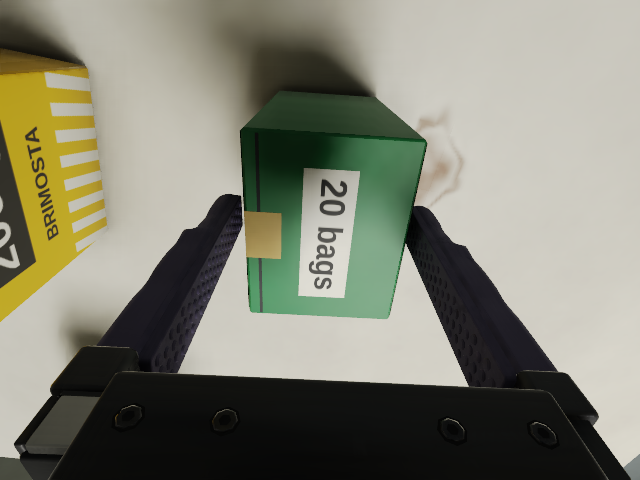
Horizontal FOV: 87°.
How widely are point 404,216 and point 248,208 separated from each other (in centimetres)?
6.5

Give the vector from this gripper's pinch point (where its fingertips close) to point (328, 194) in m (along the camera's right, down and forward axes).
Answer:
(0.001, -0.006, -0.032)

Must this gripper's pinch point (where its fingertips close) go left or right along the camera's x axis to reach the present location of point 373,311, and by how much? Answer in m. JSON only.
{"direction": "right", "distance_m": 0.024}

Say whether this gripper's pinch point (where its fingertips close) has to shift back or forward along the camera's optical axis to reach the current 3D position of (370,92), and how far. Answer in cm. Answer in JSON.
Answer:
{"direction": "forward", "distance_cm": 6.9}

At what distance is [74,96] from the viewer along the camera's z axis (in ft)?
0.724

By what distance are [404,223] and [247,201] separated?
0.218ft

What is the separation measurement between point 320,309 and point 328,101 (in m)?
0.123

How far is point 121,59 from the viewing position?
22.7 cm

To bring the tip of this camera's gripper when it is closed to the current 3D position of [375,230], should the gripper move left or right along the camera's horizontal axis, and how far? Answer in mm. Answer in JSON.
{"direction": "right", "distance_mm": 22}

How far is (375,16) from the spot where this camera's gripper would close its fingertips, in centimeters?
14.3

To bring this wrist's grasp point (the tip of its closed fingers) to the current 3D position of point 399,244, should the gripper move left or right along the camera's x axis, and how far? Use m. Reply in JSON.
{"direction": "right", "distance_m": 0.033}

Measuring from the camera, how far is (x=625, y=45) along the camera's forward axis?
0.223 metres

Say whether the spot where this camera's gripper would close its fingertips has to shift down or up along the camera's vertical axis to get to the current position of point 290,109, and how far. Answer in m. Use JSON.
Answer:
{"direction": "up", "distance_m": 0.053}

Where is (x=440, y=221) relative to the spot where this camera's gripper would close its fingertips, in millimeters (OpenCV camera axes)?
(101, -4, 119)

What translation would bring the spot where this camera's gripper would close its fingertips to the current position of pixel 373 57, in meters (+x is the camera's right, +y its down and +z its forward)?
(0.034, -0.111, 0.059)

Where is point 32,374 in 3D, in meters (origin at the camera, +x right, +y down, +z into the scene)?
(-0.328, 0.153, 0.383)

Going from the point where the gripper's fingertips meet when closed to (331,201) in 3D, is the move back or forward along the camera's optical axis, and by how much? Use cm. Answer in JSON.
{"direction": "back", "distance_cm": 3.1}

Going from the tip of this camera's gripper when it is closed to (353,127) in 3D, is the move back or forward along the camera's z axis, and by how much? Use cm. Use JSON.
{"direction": "back", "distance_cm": 3.1}

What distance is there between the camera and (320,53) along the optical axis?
22.5 cm

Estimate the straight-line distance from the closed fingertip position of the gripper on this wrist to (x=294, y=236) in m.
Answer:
0.028
